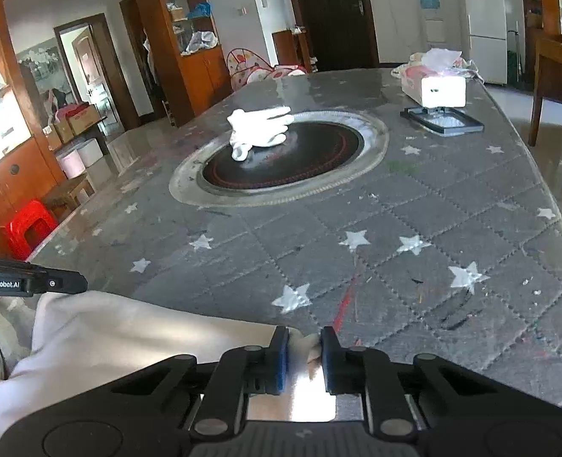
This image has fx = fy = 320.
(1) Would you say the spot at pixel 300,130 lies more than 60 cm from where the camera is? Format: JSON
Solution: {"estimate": false}
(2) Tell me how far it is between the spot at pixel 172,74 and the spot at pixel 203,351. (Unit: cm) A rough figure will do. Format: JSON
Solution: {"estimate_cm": 343}
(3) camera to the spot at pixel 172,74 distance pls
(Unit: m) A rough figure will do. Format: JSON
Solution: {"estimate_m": 2.92}
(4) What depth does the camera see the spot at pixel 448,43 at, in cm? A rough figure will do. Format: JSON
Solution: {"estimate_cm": 300}
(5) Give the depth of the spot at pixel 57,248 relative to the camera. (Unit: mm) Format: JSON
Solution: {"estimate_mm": 383}
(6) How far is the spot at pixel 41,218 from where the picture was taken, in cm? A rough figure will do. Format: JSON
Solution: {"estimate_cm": 144}
